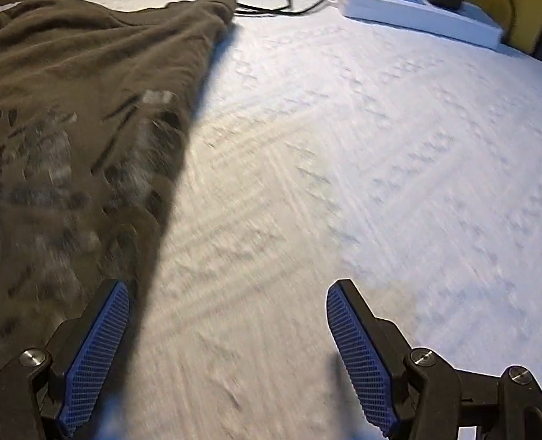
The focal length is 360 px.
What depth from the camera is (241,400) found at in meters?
0.116

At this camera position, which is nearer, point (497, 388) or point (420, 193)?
point (497, 388)

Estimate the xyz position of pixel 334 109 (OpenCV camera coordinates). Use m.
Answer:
(0.040, -0.067, 0.209)

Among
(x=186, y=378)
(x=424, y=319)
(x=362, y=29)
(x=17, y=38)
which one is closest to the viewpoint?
(x=186, y=378)

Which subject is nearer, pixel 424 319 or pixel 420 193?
pixel 424 319

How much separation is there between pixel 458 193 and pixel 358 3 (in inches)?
8.24

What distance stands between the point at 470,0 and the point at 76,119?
429mm

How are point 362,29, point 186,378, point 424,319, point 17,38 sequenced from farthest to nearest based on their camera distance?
point 362,29, point 17,38, point 424,319, point 186,378

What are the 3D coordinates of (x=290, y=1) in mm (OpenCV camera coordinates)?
(23, -204, 291)

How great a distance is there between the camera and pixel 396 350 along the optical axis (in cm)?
8.4

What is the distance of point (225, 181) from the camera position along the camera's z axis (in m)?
0.169

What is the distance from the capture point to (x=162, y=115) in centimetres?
16.3

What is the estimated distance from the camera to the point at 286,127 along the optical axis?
0.640ft

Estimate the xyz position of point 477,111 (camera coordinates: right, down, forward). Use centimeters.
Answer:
(15.8, -7.6, 22.7)

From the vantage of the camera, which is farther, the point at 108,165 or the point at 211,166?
the point at 211,166

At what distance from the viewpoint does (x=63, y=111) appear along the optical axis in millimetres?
161

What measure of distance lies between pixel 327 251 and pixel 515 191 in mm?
136

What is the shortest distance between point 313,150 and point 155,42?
11.8cm

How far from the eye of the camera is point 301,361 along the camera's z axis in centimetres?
12.6

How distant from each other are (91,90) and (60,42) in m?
0.067

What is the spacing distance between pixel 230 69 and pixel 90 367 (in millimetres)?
202

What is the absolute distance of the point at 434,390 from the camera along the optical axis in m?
0.068

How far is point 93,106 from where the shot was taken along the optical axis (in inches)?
6.60
